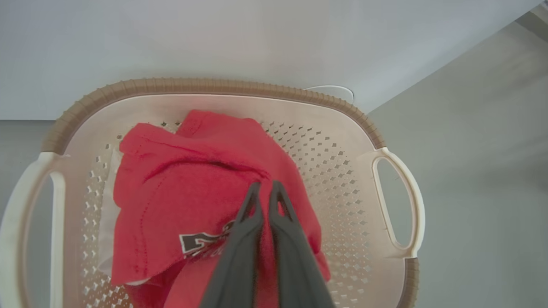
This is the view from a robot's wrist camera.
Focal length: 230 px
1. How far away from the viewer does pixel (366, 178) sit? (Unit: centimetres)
about 24.7 centimetres
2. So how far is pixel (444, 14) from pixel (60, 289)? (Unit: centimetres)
about 32.7 centimetres
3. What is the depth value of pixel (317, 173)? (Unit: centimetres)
about 29.3 centimetres
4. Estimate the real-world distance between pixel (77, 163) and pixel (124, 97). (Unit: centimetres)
about 6.1 centimetres
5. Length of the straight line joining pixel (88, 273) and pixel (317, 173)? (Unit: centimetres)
about 24.8 centimetres
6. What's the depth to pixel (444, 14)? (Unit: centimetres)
about 15.6 centimetres
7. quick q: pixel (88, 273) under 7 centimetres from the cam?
no
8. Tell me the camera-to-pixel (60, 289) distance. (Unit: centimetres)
about 14.0 centimetres
